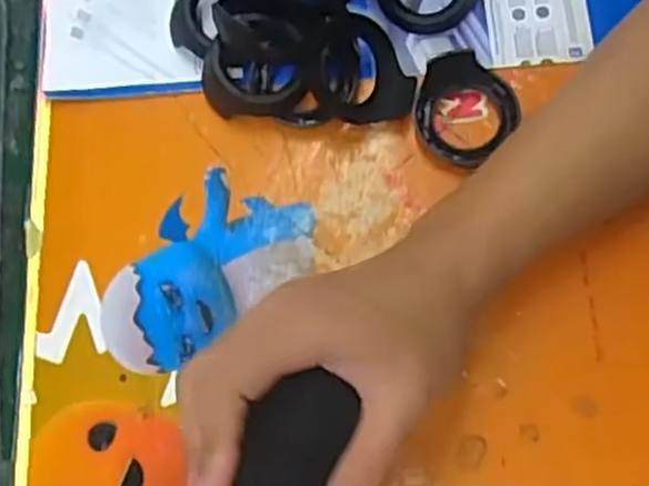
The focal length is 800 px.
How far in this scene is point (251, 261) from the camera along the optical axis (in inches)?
18.15

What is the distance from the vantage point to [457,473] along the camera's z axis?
0.415m

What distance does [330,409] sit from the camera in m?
0.351

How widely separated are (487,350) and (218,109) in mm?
215

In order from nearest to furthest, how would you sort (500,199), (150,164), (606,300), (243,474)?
(243,474), (500,199), (606,300), (150,164)

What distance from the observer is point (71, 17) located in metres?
0.524

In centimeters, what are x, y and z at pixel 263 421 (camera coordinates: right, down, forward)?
(-2.5, 7.6, 34.5)

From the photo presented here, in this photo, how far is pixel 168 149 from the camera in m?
0.488

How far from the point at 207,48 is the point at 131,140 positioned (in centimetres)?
7.1

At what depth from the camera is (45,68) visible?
1.656 ft

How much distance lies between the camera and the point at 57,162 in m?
0.496

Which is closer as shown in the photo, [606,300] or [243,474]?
[243,474]

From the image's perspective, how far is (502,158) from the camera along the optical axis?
1.350 feet

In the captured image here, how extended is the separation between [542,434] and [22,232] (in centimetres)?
31.8

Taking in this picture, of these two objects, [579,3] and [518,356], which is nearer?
[518,356]

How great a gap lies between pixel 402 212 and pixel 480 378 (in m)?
0.106

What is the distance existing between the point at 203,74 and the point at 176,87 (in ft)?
0.064

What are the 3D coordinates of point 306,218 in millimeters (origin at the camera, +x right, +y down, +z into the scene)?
(-10, -14, 468)

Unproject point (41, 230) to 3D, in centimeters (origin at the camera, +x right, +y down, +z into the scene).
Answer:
(-16.2, -0.7, 48.4)

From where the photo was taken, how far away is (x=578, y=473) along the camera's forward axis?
0.411 meters

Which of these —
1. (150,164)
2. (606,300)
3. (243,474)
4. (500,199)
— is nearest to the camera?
(243,474)

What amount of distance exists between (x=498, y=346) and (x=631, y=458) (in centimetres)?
9.2
